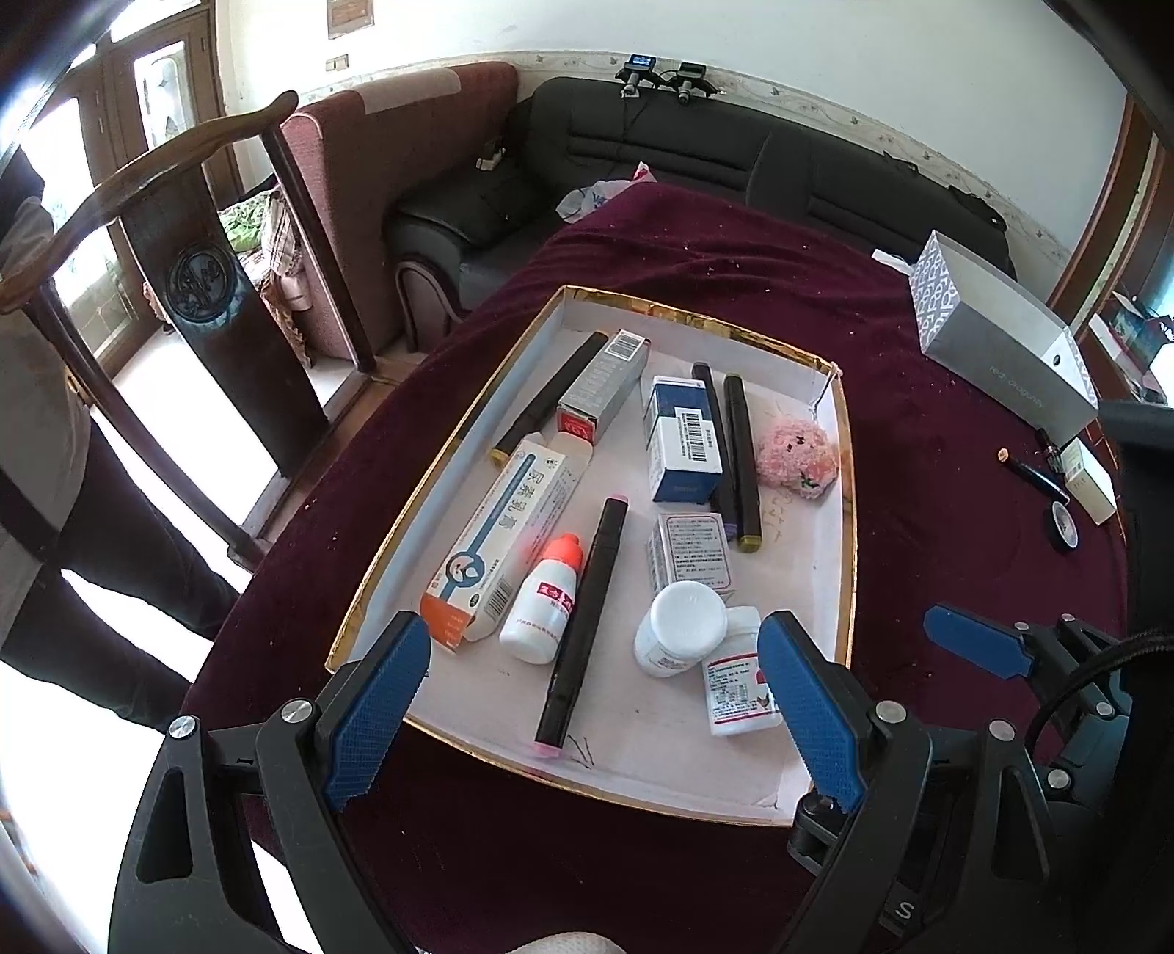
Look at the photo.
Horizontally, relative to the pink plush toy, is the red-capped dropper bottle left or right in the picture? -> left
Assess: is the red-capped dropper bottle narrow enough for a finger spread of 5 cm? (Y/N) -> Y
